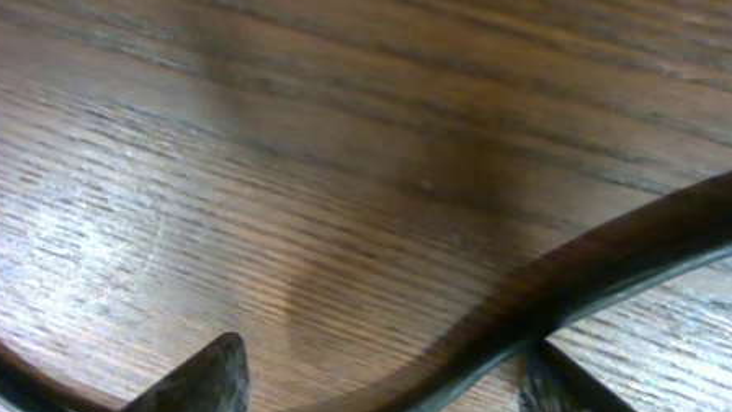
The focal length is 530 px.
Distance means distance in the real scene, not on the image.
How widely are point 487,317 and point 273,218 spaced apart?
1.65 inches

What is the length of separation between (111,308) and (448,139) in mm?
78

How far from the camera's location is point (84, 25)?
0.292 ft

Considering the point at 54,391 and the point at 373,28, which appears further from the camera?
the point at 54,391

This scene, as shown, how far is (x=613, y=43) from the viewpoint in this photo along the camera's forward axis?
7.2 cm

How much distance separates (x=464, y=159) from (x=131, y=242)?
0.215 feet

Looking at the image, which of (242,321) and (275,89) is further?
(242,321)

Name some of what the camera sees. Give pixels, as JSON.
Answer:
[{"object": "cable", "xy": [657, 236]}]

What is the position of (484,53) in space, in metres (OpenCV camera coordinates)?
(0.018, -0.023, 0.076)

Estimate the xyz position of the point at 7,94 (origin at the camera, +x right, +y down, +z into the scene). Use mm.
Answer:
(-64, -20, 98)

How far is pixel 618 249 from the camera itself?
3.30 inches

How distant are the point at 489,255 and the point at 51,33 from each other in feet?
0.27

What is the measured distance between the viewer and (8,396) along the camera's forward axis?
0.13m

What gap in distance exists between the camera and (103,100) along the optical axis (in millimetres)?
94

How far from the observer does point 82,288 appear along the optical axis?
11.2 cm

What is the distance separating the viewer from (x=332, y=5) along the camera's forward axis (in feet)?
0.26

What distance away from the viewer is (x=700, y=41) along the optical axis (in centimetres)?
7.0
